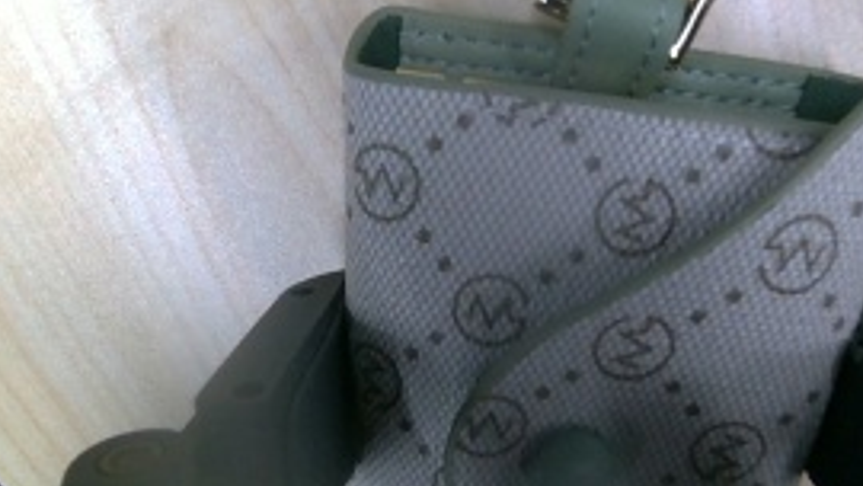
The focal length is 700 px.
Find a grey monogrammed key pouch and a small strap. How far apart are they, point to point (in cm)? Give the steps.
Grey monogrammed key pouch: at (615, 247), depth ≈ 6.6 cm
Small strap: at (624, 23), depth ≈ 6.5 cm
Gap in the image plane ≈ 2.1 cm
Depth gap = 6.6 - 6.5 = 0.1 cm
Straight-line distance = √(gap in the image plane² + depth gap²) = √(2.1² + 0.1²) = 2.1 cm
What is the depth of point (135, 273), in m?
0.105
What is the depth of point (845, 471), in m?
0.076
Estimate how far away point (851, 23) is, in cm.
8.6
